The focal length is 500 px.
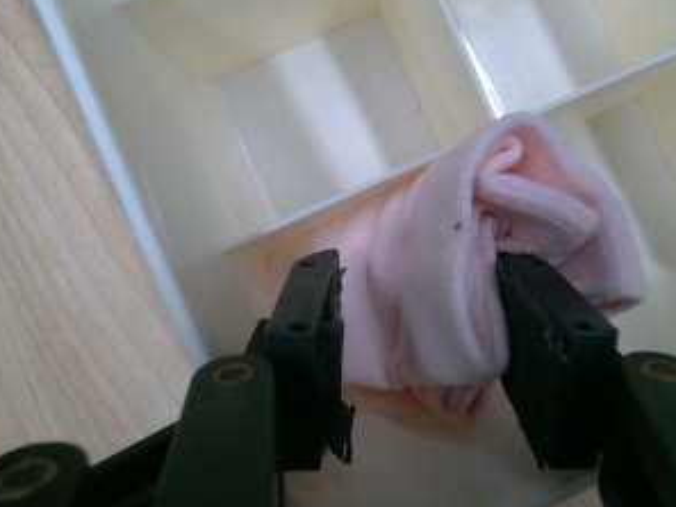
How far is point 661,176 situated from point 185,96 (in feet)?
0.467

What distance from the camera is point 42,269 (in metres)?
0.158

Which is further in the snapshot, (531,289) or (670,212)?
(670,212)

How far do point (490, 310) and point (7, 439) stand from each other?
0.498 feet

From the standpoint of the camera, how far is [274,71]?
0.503 ft

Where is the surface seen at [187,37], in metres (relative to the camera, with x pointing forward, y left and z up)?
(0.127, 0.037, 0.054)

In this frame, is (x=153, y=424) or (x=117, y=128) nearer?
(x=117, y=128)

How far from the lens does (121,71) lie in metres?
0.096

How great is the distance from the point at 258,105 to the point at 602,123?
106mm

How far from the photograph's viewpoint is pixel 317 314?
7.4cm

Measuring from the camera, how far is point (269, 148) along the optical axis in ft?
0.501

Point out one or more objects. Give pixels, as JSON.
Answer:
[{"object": "rolled pink sock", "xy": [474, 244]}]

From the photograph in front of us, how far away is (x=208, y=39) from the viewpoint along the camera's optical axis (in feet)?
0.434

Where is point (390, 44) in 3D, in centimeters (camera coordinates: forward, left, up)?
(15.1, -1.6, 6.4)

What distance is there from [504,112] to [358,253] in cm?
8.1

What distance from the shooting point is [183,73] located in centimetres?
14.2

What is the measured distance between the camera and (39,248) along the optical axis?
6.22 inches
